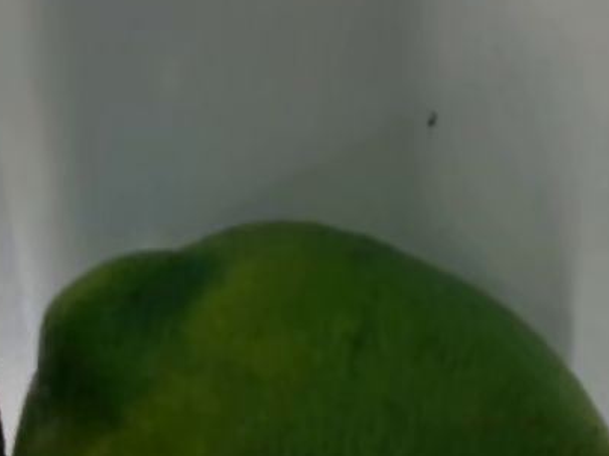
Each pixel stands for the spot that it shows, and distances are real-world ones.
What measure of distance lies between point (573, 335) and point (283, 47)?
5.7 cm

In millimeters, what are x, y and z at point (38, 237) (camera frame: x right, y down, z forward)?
(-36, 1, 128)

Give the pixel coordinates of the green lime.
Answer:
(321, 411)

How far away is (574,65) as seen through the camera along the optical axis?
113mm

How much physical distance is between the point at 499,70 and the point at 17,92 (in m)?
0.06

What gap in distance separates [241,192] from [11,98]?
1.25 inches

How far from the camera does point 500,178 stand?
0.12 metres

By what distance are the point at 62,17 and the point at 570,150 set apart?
67 millimetres

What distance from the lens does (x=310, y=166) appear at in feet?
0.40

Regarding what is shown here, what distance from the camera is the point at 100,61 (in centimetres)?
11.8

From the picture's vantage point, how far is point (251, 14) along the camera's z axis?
11.4 centimetres

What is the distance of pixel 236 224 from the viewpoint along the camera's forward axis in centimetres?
12.5

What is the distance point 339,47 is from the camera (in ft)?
0.38

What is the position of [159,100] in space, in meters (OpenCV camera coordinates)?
(-0.019, -0.017, 0.120)

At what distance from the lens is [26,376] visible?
0.14m
